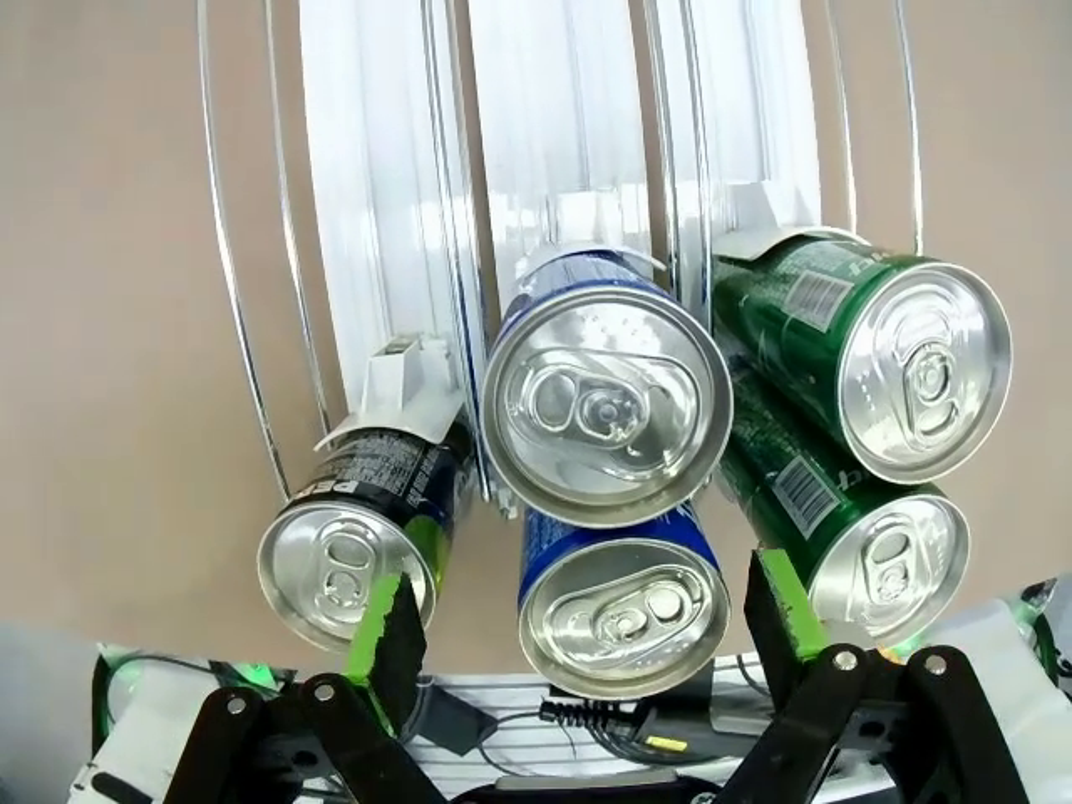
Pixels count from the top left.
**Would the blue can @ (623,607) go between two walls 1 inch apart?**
No.

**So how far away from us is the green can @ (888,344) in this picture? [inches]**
4.6

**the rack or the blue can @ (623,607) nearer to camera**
blue can

